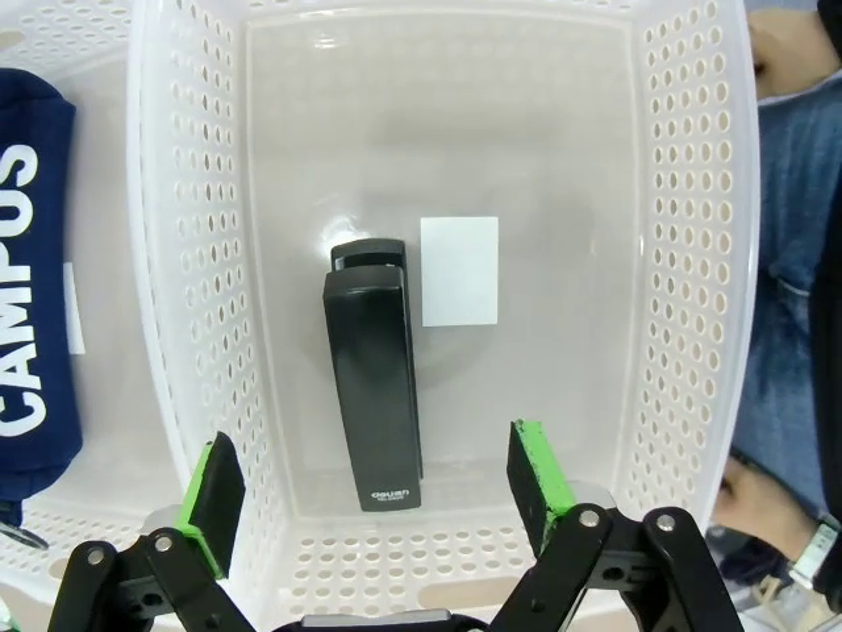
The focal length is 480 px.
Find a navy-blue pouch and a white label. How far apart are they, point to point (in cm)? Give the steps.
Navy-blue pouch: at (40, 414), depth ≈ 19.5 cm
White label: at (461, 246), depth ≈ 21.2 cm
Difference in the image plane ≈ 23.7 cm
Depth difference = 21.2 - 19.5 = 1.7 cm
Straight-line distance = sqrt(difference in the image plane^2 + depth difference^2) = sqrt(23.7^2 + 1.7^2) = 23.8 cm
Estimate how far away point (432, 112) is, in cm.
19.6
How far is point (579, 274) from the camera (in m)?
0.217
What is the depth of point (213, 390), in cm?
17.0
